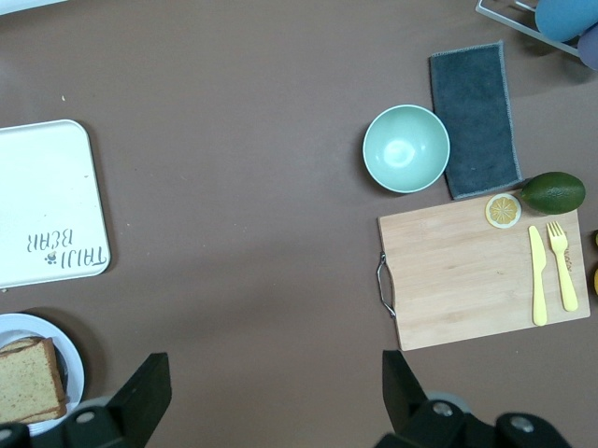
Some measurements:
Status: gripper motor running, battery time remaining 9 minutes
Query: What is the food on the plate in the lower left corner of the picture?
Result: Sliced bread
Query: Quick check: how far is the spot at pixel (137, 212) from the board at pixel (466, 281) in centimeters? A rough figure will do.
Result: About 57 centimetres
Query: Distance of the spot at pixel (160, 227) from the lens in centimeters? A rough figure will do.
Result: About 62 centimetres
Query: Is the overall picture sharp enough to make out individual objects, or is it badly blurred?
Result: Sharp enough
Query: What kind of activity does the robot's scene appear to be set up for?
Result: Food preparation or table setting
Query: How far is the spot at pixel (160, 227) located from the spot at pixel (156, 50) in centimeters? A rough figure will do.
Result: About 29 centimetres
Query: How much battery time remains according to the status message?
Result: 9 minutes
